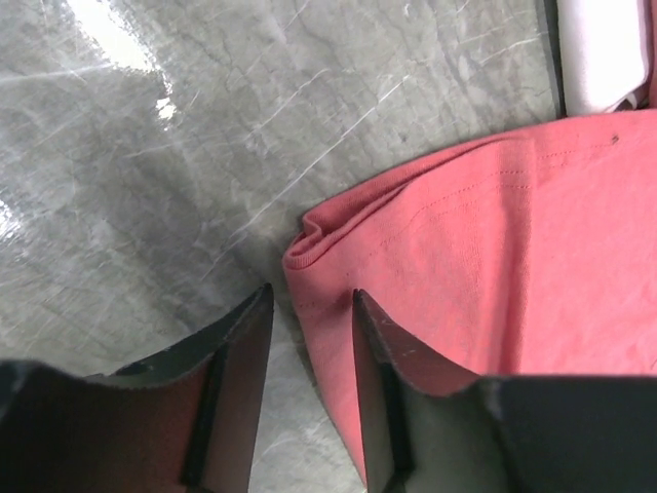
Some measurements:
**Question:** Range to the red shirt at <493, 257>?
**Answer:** 18.9 cm.

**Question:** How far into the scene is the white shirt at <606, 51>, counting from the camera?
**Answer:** 16.9 cm.

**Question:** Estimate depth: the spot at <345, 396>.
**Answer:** 17.8 cm.

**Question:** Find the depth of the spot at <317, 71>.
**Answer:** 13.7 cm.

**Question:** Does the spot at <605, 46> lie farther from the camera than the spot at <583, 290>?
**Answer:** No.

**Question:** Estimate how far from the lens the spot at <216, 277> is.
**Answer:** 14.1 cm.

